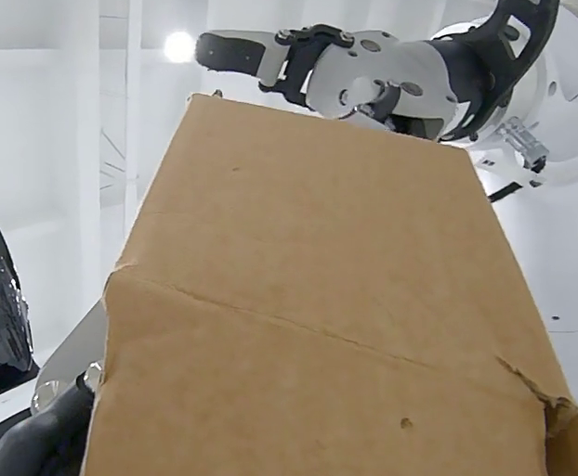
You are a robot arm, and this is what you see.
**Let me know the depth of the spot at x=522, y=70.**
roughly 264 millimetres

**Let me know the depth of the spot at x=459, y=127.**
roughly 291 millimetres

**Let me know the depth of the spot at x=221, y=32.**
roughly 255 millimetres

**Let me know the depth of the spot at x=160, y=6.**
roughly 3755 millimetres

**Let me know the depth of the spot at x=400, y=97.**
roughly 242 millimetres

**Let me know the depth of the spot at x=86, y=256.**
roughly 4003 millimetres

